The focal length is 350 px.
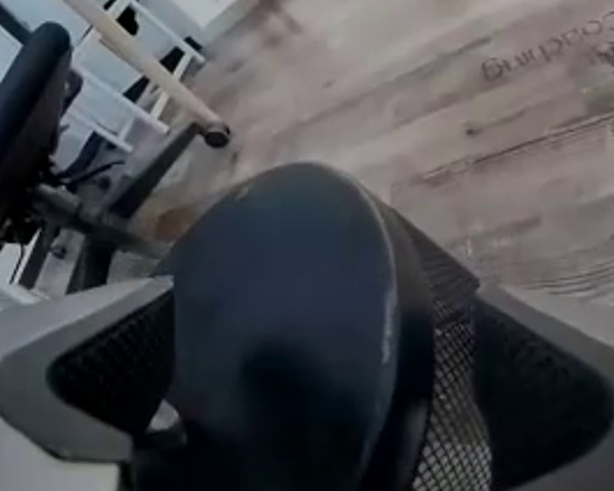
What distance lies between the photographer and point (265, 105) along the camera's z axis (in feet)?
2.543

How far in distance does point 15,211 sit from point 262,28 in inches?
34.82

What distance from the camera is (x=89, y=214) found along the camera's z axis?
659 millimetres

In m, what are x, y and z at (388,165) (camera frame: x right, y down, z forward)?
(0.113, -0.107, 0.474)

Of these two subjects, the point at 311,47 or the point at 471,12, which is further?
the point at 311,47

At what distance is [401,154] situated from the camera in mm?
461

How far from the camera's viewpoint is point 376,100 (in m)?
0.529

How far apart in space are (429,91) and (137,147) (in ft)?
4.075

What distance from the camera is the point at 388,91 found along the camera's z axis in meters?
0.517

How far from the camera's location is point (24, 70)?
0.399m

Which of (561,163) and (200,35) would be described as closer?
(561,163)

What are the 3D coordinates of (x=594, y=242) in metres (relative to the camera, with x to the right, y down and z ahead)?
(0.263, 0.015, 0.278)

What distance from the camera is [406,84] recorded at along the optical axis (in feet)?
1.619

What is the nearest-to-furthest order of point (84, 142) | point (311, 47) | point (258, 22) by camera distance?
point (311, 47) < point (258, 22) < point (84, 142)

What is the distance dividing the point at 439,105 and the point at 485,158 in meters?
0.118

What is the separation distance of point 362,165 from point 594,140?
0.307 meters

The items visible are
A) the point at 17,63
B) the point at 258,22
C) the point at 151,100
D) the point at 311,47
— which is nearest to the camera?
the point at 17,63

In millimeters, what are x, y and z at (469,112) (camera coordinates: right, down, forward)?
(213, -162, 404)

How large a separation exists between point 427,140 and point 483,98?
0.093 meters

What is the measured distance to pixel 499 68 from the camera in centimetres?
38.6

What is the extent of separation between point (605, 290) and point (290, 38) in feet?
2.916

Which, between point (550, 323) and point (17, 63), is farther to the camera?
point (17, 63)

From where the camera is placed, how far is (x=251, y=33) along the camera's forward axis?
1.044 metres
